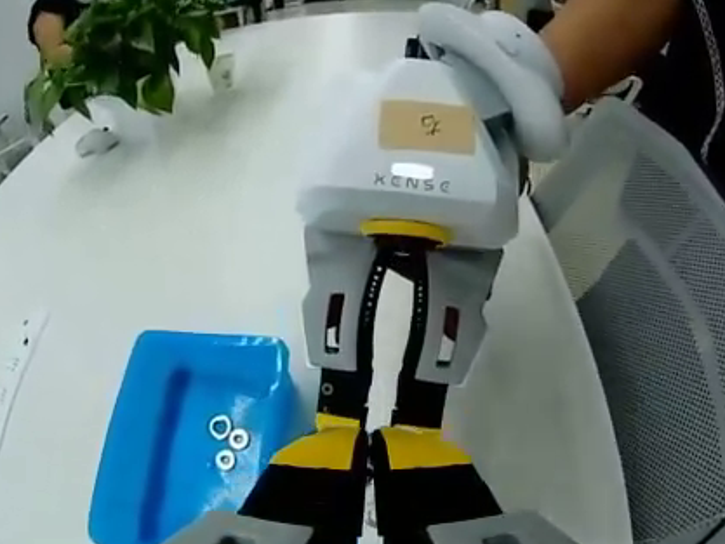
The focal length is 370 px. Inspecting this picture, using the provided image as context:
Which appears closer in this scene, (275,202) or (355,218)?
(355,218)

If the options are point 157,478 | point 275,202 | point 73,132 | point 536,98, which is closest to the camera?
point 536,98

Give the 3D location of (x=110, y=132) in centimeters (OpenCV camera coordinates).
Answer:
(-51.0, -27.7, 57.4)

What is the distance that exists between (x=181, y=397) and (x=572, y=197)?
43.5cm

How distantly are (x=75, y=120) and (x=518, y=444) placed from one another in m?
1.27

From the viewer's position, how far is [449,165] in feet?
0.28

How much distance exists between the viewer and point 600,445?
0.21m

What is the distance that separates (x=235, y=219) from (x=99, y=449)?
0.934 ft

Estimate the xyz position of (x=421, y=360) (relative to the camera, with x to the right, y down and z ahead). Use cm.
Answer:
(2.5, 3.8, 15.2)

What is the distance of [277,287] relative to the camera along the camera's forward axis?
13.07 inches

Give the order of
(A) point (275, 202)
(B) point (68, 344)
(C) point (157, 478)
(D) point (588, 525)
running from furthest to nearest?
(A) point (275, 202) → (B) point (68, 344) → (C) point (157, 478) → (D) point (588, 525)

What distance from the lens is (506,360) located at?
0.27 m

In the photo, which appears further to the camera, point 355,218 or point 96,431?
point 96,431

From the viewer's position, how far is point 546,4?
3414 mm

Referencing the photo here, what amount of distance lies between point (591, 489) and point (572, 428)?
52 mm

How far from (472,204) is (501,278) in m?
0.26

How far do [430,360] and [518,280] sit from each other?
0.21m

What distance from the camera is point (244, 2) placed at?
136.4 cm

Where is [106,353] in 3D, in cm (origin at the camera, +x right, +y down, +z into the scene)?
(-24.5, 8.0, 28.4)

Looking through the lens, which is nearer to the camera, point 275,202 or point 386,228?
point 386,228

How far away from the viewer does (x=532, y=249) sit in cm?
34.9

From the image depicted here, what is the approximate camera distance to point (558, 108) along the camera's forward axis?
85 mm

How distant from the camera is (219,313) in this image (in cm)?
31.5
